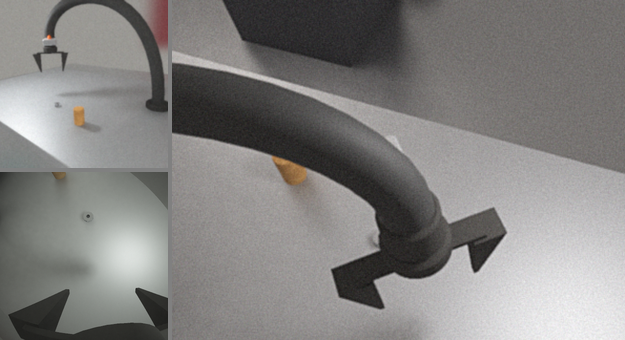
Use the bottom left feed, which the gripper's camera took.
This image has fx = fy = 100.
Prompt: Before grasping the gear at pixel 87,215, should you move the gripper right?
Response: no

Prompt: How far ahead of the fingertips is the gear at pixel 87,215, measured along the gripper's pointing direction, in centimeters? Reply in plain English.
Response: Counting only the direction the gripper points, the gear at pixel 87,215 is ahead of the jaw tips by 10.7 cm.

